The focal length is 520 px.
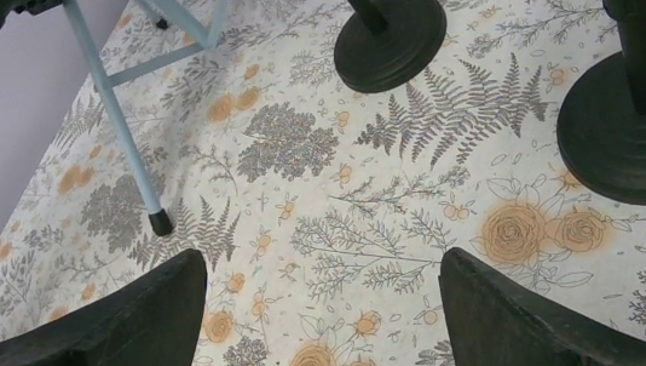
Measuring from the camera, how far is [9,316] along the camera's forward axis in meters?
0.649

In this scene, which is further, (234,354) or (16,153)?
(16,153)

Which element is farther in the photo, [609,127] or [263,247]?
[263,247]

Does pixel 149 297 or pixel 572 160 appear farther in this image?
pixel 572 160

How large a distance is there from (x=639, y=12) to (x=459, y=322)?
18.9 cm

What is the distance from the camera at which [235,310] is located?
17.49 inches

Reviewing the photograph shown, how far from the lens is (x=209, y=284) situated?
47.6cm

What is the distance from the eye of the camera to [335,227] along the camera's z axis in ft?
1.396

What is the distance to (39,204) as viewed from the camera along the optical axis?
742 millimetres

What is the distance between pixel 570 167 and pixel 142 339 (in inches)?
12.12

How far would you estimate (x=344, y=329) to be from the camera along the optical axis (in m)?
0.379

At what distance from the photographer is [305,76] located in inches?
21.08

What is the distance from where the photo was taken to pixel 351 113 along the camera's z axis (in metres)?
0.476

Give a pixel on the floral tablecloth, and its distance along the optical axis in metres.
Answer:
[292, 175], 0.481 metres

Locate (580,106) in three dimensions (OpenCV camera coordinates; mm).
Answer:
(168, -50, 340)

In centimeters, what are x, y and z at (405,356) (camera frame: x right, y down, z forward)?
(5.5, 11.5, 34.3)

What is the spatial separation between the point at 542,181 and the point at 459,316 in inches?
9.81

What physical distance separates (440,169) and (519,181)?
0.061m
